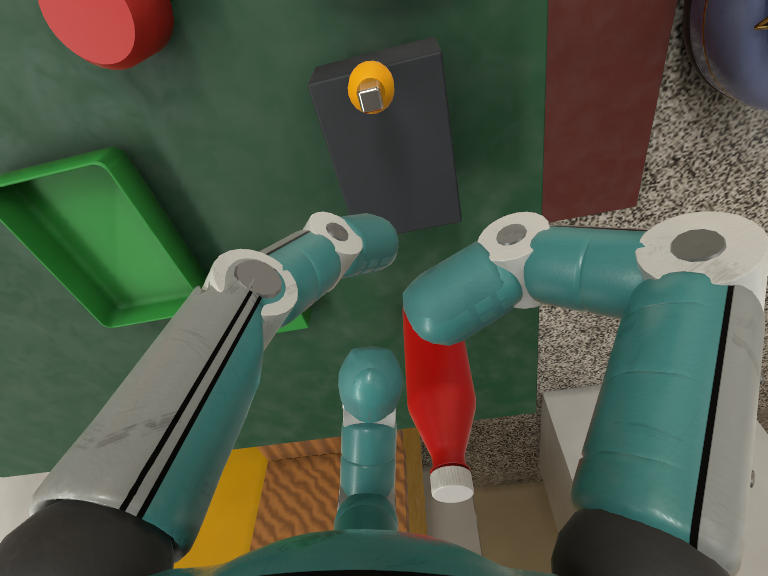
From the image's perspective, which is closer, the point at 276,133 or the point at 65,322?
the point at 276,133

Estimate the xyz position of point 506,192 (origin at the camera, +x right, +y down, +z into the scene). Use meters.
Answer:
(0.118, -0.092, 0.402)

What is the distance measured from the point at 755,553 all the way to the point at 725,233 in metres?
1.915

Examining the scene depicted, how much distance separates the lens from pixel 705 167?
3.922ft

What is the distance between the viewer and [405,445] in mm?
1555

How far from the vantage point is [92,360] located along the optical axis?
56.8cm

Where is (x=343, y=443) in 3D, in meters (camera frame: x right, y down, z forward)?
(-0.013, 0.049, 0.132)

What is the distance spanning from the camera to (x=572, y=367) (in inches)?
70.97

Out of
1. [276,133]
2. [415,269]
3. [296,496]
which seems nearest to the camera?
[276,133]

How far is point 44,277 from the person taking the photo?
470mm

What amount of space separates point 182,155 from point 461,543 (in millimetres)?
2266

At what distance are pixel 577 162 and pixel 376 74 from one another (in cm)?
111.7

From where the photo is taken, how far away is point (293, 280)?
0.089 meters

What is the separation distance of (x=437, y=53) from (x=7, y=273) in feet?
1.692

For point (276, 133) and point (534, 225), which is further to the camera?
point (276, 133)

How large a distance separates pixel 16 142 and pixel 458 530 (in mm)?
2327

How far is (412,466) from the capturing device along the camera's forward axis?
1.638 m

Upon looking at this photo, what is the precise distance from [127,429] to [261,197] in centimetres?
37.7

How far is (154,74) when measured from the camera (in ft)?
1.089

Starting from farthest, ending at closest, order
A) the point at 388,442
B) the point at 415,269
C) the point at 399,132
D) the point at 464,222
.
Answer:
the point at 415,269, the point at 464,222, the point at 399,132, the point at 388,442

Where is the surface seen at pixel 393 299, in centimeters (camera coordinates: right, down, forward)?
(1.1, 1.4, 49.5)

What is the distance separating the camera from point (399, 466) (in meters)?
1.274

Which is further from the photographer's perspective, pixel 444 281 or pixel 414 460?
pixel 414 460
